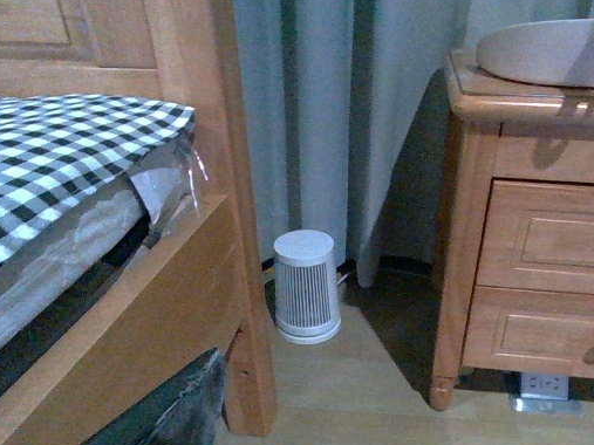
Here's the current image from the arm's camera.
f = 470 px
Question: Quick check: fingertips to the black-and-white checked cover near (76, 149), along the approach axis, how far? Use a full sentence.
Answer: Projected onto the approach axis, the distance from the fingertips to the black-and-white checked cover comes to 23 cm.

